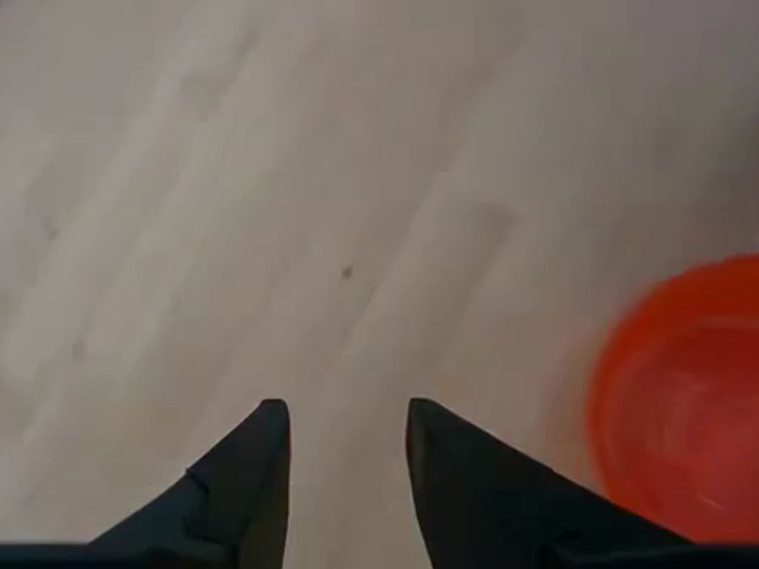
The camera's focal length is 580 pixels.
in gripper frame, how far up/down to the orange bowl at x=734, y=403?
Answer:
5.0 cm down
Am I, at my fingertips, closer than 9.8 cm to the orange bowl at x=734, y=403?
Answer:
no
